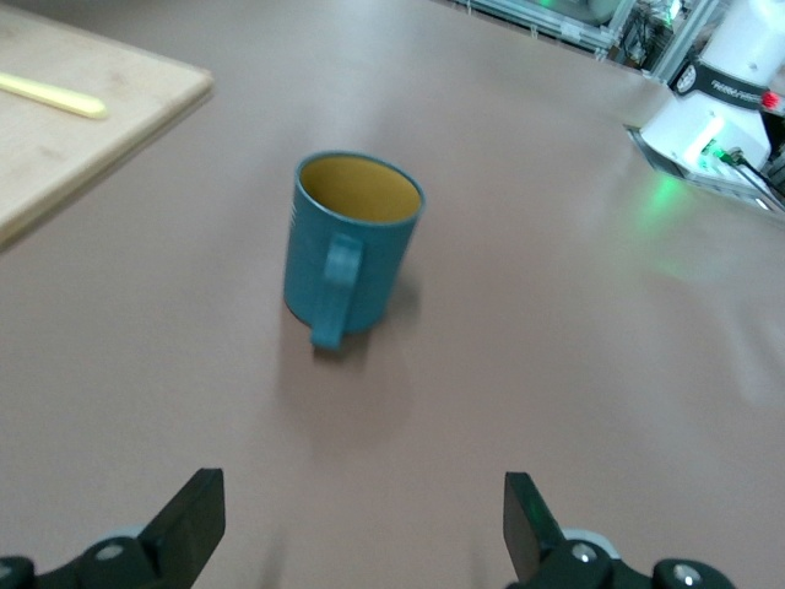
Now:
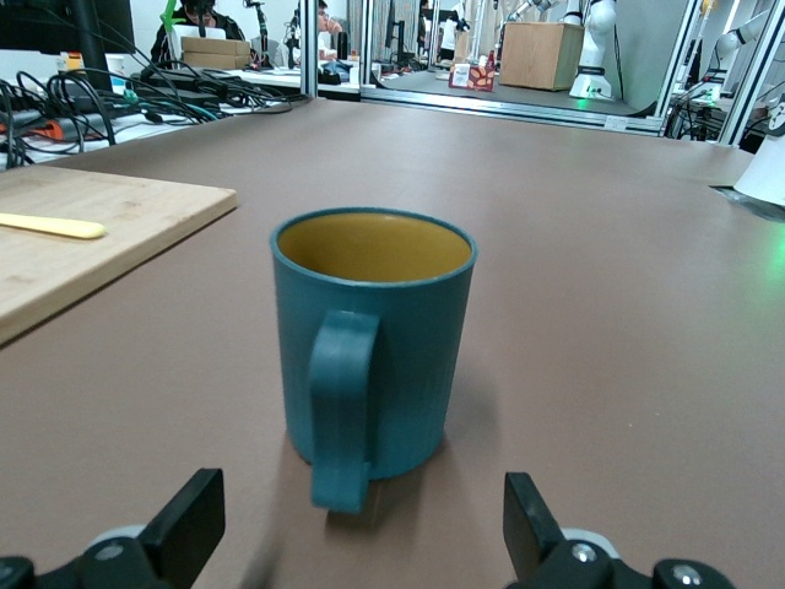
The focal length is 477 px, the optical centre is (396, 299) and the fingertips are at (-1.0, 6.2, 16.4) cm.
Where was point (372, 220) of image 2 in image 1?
[360, 164]
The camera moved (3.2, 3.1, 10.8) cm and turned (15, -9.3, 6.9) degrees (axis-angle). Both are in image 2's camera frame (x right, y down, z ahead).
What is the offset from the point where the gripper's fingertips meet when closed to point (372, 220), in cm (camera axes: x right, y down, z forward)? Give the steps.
In image 1: (360, 164)
Lens distortion: small
With the camera's turn undone = (360, 164) rotated by (-15, 9.3, -6.9) degrees = (430, 293)
Shift in y = 293 - 220 = 73 px
Pixels from centre = 293 - 299 = -6 px
Depth = (focal length * move down - pixels from centre * move ahead) / shift = (477 * 3.1 - (-6) * 10.8) / 73 = (1478.7 - (-64.8)) / 73 = 1543.5 / 73 = 21.1 cm
Right of the camera = (x - centre x) * depth / focal length = (372 - 396) * 21.1 / 477 = -1.1 cm
Down from the camera = (y - centre y) * depth / focal length = (220 - 299) * 21.1 / 477 = -3.5 cm
From the fingertips = (right, down, depth) - fingertips = (-1.1, -3.5, 21.1) - (-1.0, 6.2, 16.4) = (-0.1, -9.7, 4.7) cm
If I closed now, would that point be between the fingertips? no
